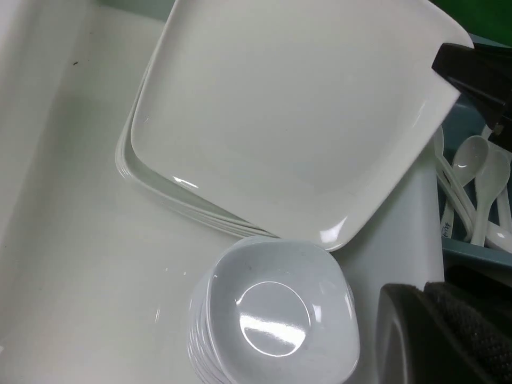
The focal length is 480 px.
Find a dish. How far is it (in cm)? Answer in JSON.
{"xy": [303, 180], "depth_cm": 48.8}
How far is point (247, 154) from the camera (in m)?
0.488
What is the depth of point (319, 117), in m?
0.456
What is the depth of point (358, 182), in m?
0.472
